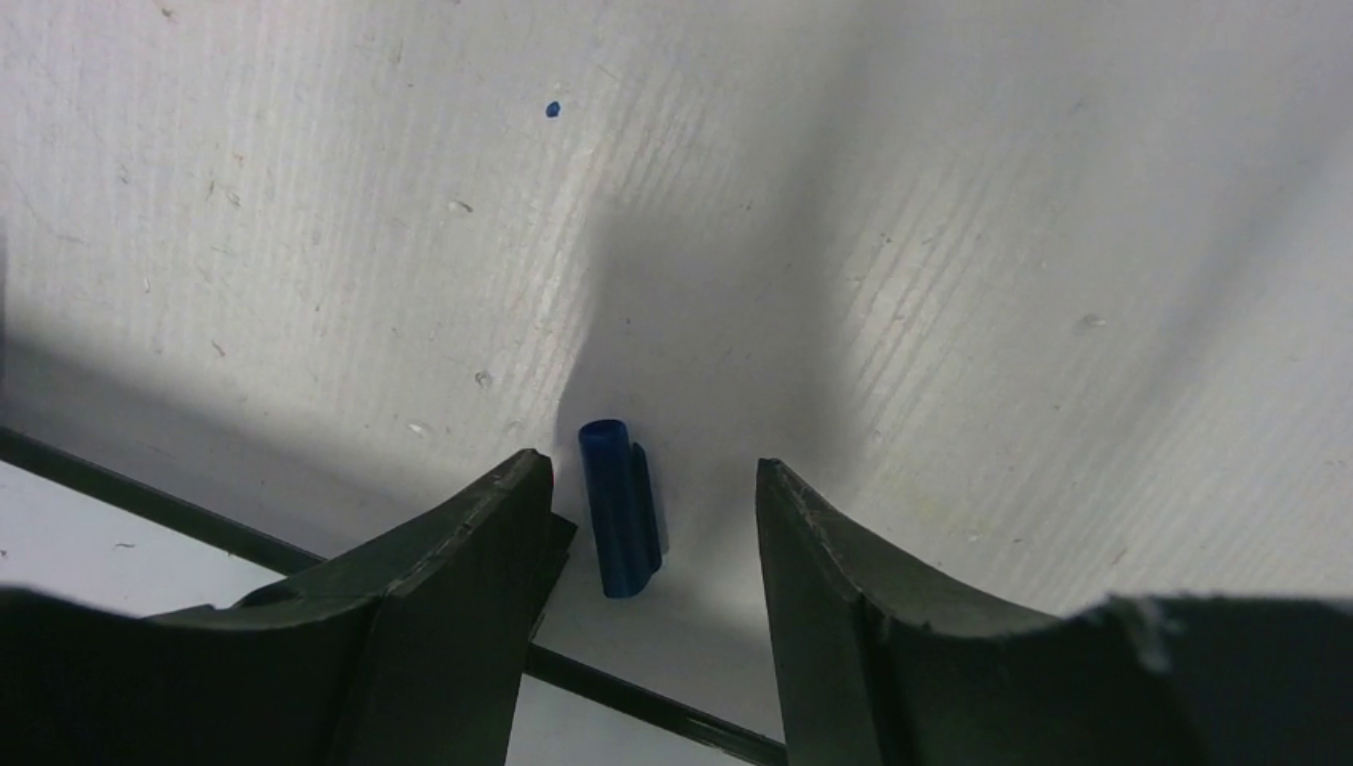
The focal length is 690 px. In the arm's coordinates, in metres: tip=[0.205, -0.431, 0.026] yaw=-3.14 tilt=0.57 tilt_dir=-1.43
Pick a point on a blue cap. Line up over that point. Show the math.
Blue cap: at (619, 511)
Spot straight below the gripper: (654, 453)
Offset right in the image ≈ -0.007 m
Offset up in the image ≈ -0.011 m
Image right, in the arm's axes = (cos(yaw), sin(yaw)) = (cos(-3.14), sin(-3.14)) = (-1.000, -0.002)
Image up, in the arm's axes = (-sin(yaw), cos(yaw)) = (0.002, -1.000)
Move = offset right · image right + offset up · image up = -0.007 · (-1.000, -0.002) + (-0.011) · (0.002, -1.000) = (0.007, 0.011) m
Goal = tip + move = (0.205, -0.431) + (0.007, 0.011) = (0.212, -0.420) m
Length of the move = √(0.007² + 0.011²) = 0.013 m
Lined up before the move (within 0.02 m)? 0.013 < 0.02, so yes
